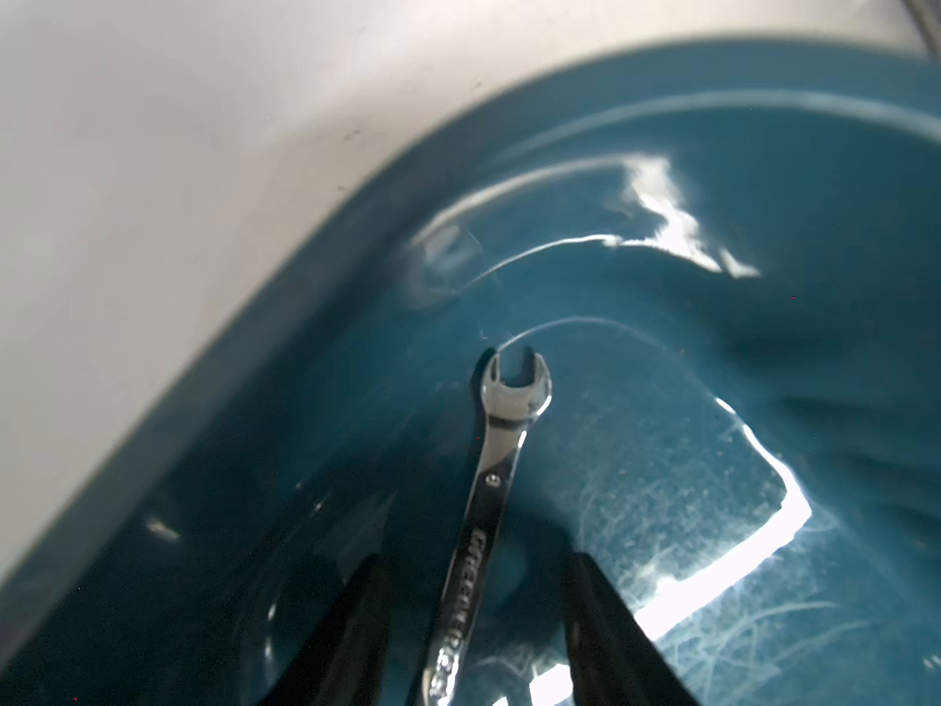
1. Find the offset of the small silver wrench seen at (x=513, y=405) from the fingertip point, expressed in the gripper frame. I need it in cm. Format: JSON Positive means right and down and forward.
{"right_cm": 1, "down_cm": -3, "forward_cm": 2}
